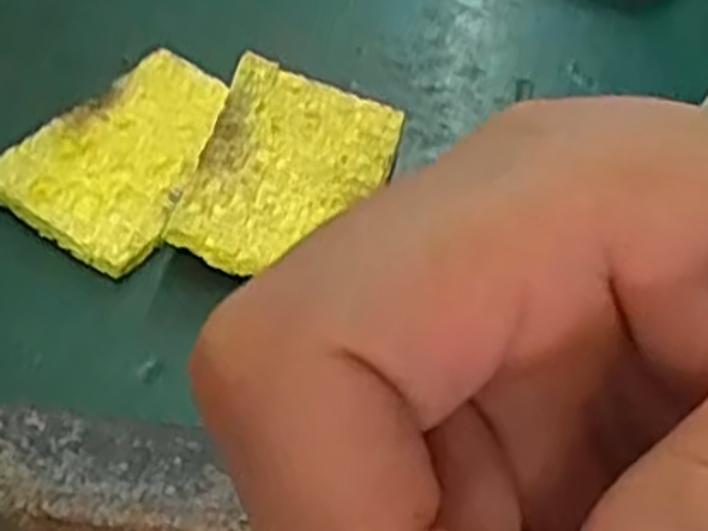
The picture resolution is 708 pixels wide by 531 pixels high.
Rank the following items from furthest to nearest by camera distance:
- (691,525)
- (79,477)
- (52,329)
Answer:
(52,329)
(79,477)
(691,525)

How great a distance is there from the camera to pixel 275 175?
0.229 metres

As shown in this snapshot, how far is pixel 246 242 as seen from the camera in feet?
0.701

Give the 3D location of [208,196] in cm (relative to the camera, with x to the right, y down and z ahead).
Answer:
(-2.9, -1.4, 21.6)

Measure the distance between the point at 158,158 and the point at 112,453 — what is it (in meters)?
0.075

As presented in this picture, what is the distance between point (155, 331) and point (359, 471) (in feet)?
0.397

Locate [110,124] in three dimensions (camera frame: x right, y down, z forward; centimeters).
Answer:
(-5.2, -3.0, 23.5)

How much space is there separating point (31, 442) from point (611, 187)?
11.0cm

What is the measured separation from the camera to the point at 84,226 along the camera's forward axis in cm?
21.6

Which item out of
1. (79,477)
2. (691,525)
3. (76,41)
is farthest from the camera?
(76,41)

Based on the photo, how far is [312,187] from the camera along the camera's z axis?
228 mm

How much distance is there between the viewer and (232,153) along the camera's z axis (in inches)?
8.92

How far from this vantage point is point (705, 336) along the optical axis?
0.113 metres

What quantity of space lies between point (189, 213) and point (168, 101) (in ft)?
0.134

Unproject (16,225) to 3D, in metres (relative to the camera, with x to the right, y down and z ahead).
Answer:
(-0.068, -0.008, 0.223)

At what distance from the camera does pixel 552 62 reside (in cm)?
27.1

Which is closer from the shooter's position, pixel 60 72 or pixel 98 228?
pixel 98 228

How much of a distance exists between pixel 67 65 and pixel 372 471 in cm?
19.0

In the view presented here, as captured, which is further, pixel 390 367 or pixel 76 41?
pixel 76 41

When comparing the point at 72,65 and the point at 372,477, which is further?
the point at 72,65

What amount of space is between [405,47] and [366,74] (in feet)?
0.044

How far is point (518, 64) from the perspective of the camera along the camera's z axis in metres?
0.268

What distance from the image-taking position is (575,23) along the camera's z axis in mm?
284
